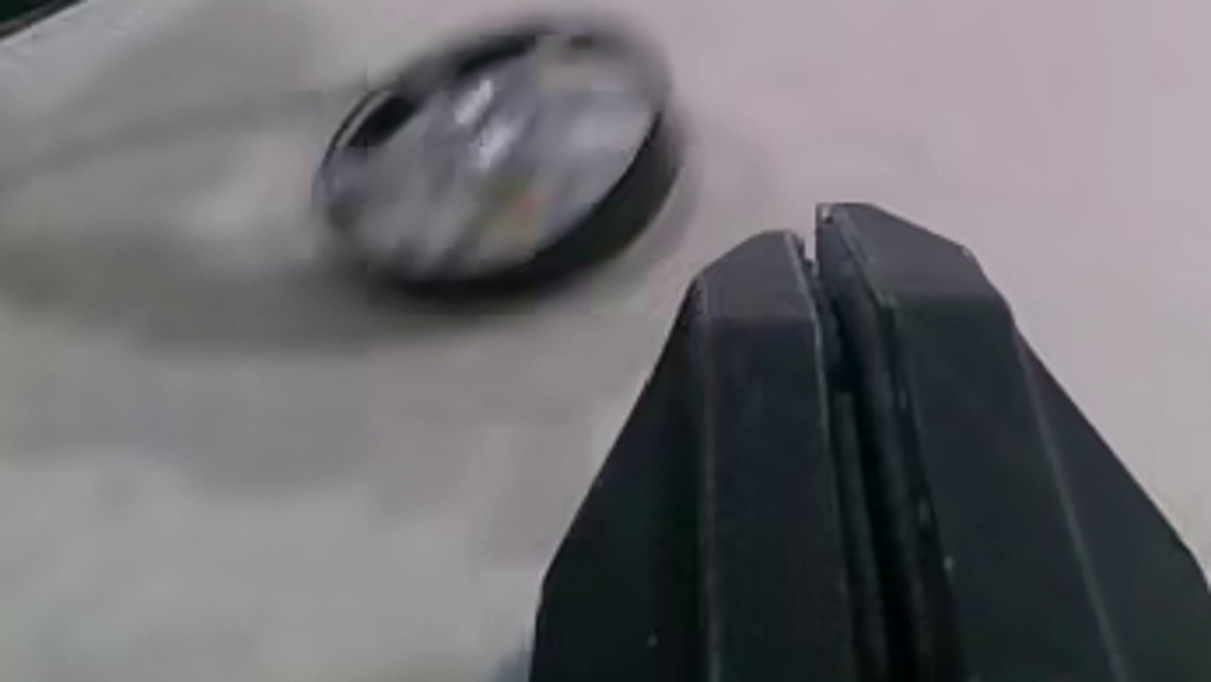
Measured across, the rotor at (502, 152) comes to 7.7 cm.
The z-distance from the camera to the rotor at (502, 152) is 29.4 cm.
